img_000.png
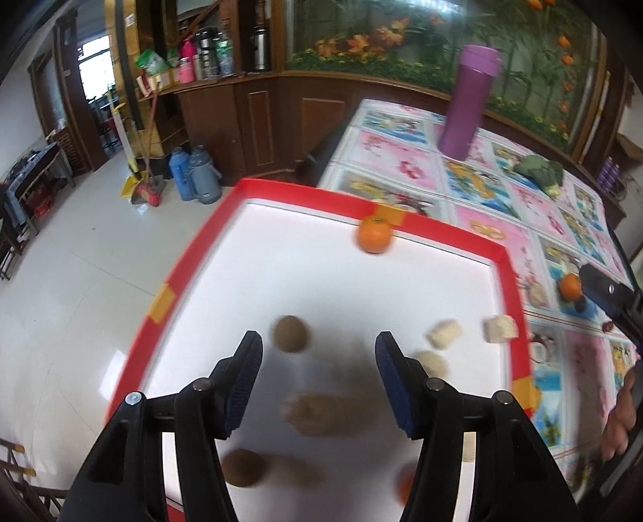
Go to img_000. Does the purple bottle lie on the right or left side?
Right.
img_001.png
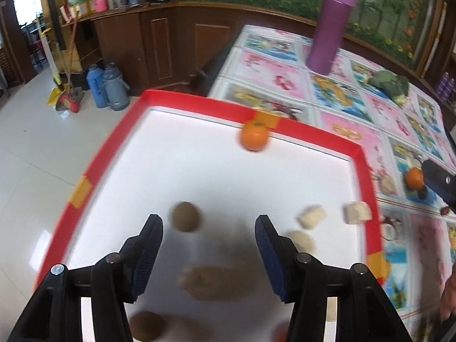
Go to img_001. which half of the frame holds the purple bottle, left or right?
Right.
